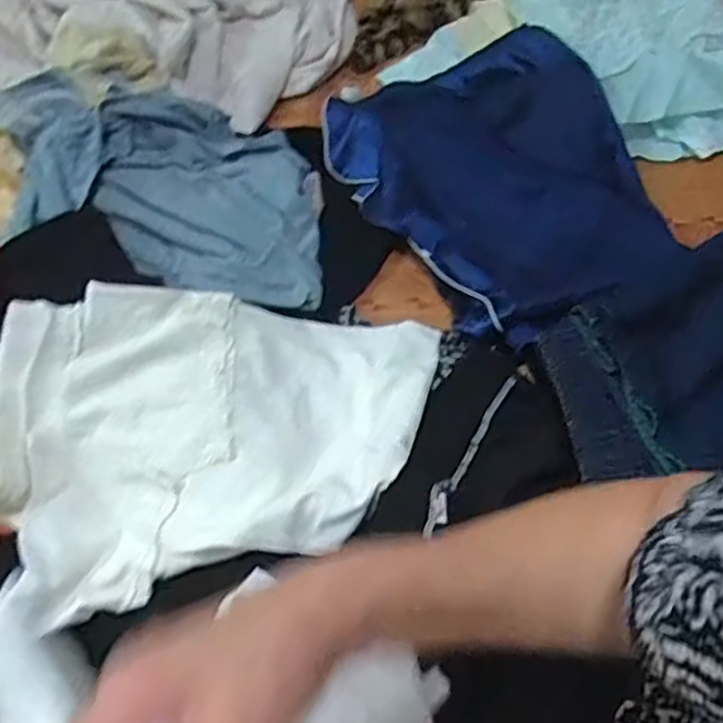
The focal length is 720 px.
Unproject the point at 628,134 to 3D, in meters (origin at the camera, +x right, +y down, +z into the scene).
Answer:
(0.325, -0.276, 0.826)

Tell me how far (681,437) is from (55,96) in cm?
69.3

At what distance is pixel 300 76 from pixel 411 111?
0.668 ft

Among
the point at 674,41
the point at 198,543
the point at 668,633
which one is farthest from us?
the point at 674,41

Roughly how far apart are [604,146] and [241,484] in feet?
1.835

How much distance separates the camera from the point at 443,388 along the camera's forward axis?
0.699 meters

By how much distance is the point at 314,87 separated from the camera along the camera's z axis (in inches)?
37.89

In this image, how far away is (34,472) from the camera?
0.601 m

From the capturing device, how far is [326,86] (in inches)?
37.92

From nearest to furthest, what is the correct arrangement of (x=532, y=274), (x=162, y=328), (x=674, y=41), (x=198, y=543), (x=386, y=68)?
(x=198, y=543) < (x=162, y=328) < (x=532, y=274) < (x=674, y=41) < (x=386, y=68)

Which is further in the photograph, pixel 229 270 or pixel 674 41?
pixel 674 41

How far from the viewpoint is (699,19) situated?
2.763 ft

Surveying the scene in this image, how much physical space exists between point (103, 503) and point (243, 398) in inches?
5.39

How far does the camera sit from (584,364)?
0.625 m

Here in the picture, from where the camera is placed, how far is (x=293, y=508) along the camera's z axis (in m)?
0.563

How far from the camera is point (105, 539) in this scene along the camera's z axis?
61.2cm

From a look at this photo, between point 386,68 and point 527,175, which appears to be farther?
point 386,68

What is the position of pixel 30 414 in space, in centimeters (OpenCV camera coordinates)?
(-25.7, 4.1, 60.7)

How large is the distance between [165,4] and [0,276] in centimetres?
44.9

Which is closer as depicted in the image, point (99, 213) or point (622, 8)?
point (99, 213)

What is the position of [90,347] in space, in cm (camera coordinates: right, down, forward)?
(-22.2, -1.3, 63.5)

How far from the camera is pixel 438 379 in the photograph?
2.232 ft

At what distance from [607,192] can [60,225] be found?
552mm
